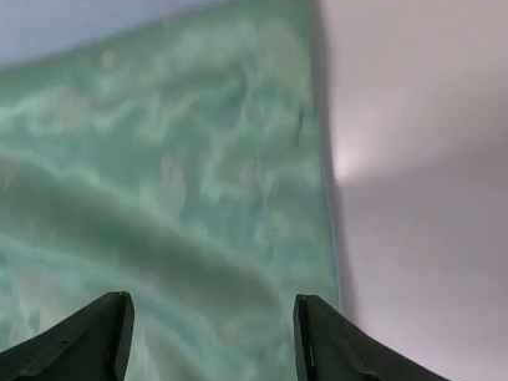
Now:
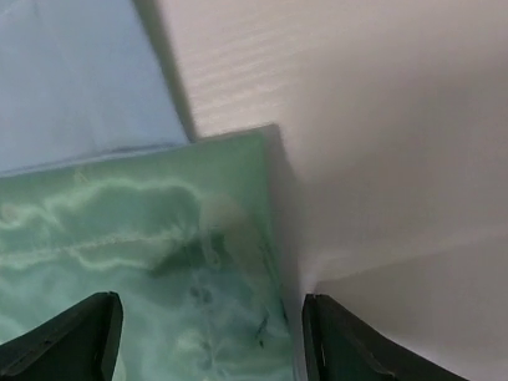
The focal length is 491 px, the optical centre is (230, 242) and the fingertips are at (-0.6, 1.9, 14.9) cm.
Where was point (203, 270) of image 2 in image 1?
[256, 88]
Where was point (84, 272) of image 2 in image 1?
[162, 106]
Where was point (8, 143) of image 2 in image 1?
[110, 13]
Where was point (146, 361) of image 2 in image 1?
[204, 179]
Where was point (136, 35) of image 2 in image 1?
out of view
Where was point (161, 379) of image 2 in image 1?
[214, 191]
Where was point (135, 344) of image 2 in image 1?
[197, 162]
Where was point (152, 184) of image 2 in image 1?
[220, 28]
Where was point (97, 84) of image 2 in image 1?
out of view
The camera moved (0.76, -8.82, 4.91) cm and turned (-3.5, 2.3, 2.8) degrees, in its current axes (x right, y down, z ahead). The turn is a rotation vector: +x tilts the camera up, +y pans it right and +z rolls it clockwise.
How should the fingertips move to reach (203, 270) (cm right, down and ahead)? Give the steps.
In image 1: (256, 88)
Lens distortion: small
Without the rotation = (256, 88) rotated by (3.5, -2.3, -2.8) degrees = (228, 54)
Disparity in y = 54 - 270 = -216 px
Pixels from centre = 54 - 242 = -188 px
Depth = (focal length * move down - pixels from centre * move ahead) / disparity = (491 * (-8.82) - (-188) * 4.91) / (-216) = (-4330.62 - (-923.08)) / (-216) = -3407.54 / (-216) = 15.8 cm
Right of the camera = (x - centre x) * depth / focal length = (203 - 230) * 15.8 / 491 = -0.9 cm
Down from the camera = (y - centre y) * depth / focal length = (270 - 242) * 15.8 / 491 = 0.9 cm
Offset = (right, down, depth) - fingertips = (-0.9, 0.9, 15.8) - (-0.6, 1.9, 14.9) = (-0.3, -1.0, 0.9) cm
Between the fingers? maybe
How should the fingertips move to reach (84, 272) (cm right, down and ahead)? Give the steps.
In image 1: (162, 106)
Lens distortion: small
Without the rotation = (162, 106) rotated by (3.5, -2.3, -2.8) degrees = (133, 76)
Disparity in y = 76 - 272 = -196 px
Pixels from centre = 76 - 242 = -166 px
Depth = (focal length * move down - pixels from centre * move ahead) / disparity = (491 * (-8.82) - (-166) * 4.91) / (-196) = (-4330.62 - (-815.06)) / (-196) = -3515.56 / (-196) = 17.9 cm
Right of the camera = (x - centre x) * depth / focal length = (84 - 230) * 17.9 / 491 = -5.3 cm
Down from the camera = (y - centre y) * depth / focal length = (272 - 242) * 17.9 / 491 = 1.1 cm
Offset = (right, down, depth) - fingertips = (-5.3, 1.1, 17.9) - (-0.6, 1.9, 14.9) = (-4.7, -0.8, 3.0) cm
Between the fingers? no
